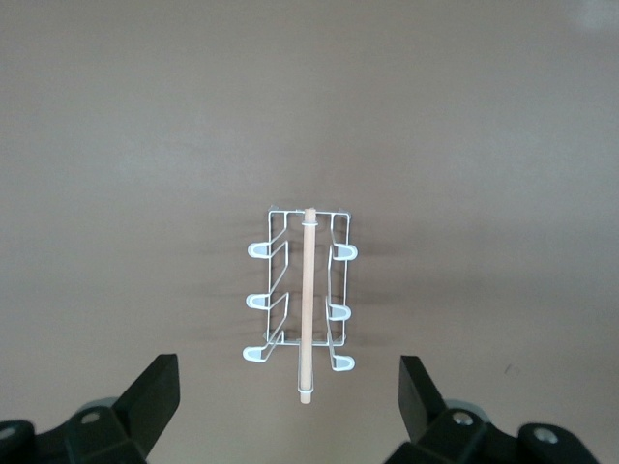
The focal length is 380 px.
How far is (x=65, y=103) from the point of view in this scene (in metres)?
0.60

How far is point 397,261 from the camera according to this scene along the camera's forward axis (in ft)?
2.09

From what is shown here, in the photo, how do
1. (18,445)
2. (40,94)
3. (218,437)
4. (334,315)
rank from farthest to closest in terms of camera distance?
(218,437) > (40,94) > (334,315) > (18,445)

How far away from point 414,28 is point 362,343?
0.53 metres

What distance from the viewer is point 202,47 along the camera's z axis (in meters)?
0.59

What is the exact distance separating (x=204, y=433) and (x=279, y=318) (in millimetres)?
258

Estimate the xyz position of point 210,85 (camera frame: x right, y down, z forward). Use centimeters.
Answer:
(-16.4, -24.2, 60.0)

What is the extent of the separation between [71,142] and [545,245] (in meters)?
0.81

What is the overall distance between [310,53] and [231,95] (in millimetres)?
143

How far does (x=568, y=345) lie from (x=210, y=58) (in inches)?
30.82

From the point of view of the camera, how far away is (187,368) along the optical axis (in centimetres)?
65.9

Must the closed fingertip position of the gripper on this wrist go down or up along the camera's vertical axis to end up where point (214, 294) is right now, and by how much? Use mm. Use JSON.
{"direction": "down", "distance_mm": 38}

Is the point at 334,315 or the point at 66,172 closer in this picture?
the point at 334,315

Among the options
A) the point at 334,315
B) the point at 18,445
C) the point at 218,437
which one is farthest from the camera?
the point at 218,437

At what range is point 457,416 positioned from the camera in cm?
10.7

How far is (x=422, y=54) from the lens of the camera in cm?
59.6

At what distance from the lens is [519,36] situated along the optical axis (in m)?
0.59

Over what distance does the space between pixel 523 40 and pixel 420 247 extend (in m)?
0.37

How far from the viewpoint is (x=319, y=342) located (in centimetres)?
65.2

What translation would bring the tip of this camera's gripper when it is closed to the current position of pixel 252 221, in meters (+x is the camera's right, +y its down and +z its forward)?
(-0.089, -0.086, 0.463)

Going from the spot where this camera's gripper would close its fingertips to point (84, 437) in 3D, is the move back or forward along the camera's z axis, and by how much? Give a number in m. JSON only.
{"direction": "back", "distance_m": 0.068}

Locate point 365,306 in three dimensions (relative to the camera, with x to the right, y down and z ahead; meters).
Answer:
(0.091, 0.122, 0.648)

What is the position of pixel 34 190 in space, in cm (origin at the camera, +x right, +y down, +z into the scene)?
(-46.3, -7.5, 61.8)

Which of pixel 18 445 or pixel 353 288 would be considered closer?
pixel 18 445

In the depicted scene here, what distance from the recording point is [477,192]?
62.4cm

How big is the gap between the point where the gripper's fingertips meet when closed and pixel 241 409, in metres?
0.57
